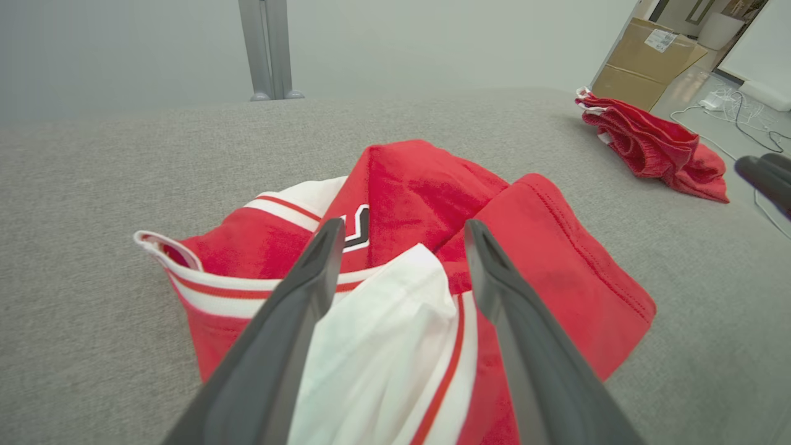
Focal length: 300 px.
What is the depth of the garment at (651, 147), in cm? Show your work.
Actual span: about 6.5 cm
Opposite edges: (640, 177), (663, 120)
Span in the image = sqrt((663 - 640)^2 + (177 - 120)^2) = 61 px
Depth = focal length * actual span / span in the image = 300 * 6.5 / 61 = 32.0 cm
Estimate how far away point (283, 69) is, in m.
0.59
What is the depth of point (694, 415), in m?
0.17
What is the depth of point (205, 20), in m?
0.48
